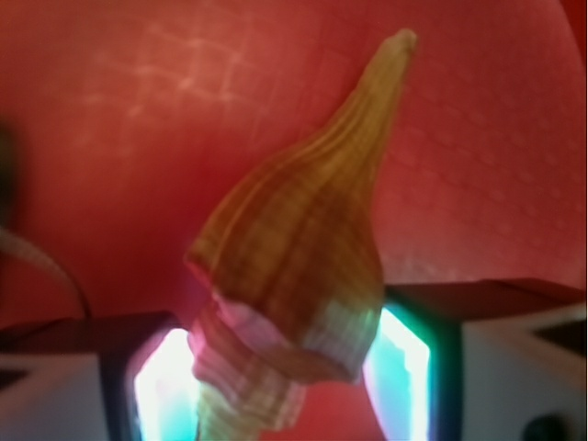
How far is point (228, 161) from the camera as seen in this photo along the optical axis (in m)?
0.073

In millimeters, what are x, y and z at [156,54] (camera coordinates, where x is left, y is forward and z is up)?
(27, 65, 38)

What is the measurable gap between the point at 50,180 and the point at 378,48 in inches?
3.31

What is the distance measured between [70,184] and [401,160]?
8.2cm

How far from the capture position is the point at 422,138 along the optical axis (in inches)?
3.10

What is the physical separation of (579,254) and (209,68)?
0.458 ft

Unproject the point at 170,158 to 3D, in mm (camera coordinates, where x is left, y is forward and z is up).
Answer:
(26, 71, 16)

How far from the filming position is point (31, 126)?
0.207 ft

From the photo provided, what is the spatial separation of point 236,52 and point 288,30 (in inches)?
0.52

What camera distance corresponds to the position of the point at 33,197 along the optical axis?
0.219 ft

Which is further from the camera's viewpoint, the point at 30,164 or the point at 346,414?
the point at 346,414

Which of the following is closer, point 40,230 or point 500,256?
point 40,230

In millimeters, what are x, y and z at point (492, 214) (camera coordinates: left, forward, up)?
(-65, 88, 3)

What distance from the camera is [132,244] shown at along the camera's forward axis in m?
0.074

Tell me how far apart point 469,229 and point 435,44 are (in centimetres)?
5.2

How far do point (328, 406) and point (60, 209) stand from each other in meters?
0.093

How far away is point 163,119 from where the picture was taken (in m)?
0.068

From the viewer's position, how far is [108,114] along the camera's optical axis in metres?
0.066

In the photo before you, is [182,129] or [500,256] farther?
[500,256]

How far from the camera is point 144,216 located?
7.3cm

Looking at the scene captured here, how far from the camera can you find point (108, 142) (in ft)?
0.221
